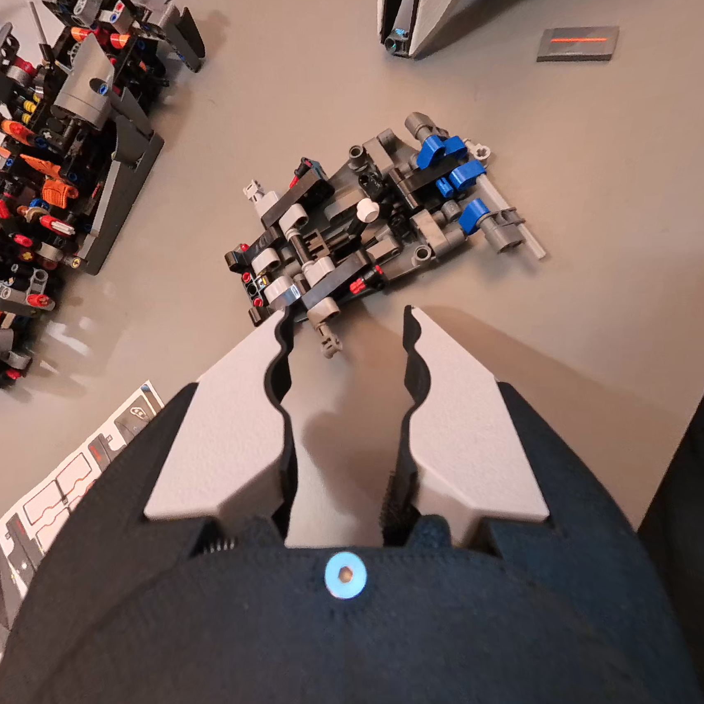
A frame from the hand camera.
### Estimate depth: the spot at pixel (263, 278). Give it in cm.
16.5

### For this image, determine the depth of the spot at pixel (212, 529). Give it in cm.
6.2

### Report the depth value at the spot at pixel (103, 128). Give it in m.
0.205

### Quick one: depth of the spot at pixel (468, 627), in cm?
4.5

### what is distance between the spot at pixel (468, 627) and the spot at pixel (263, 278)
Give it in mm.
153

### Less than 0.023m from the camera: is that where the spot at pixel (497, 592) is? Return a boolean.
false

